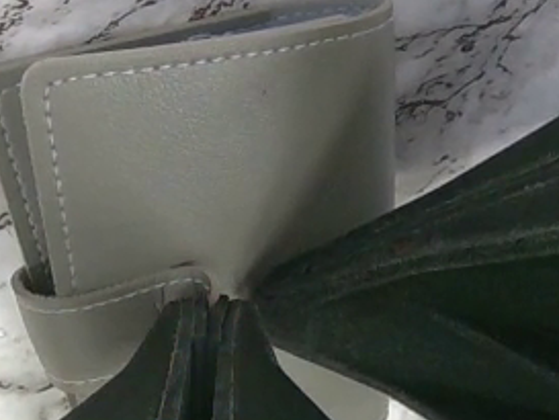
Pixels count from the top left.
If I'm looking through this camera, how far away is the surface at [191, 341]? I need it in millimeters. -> 115 millimeters
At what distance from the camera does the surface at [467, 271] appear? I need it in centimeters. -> 12.9 centimeters
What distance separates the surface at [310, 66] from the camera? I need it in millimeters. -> 142 millimeters
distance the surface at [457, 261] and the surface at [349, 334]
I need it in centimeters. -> 3.2 centimeters
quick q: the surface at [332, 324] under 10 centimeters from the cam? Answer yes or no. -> no
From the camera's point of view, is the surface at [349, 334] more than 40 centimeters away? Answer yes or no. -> no
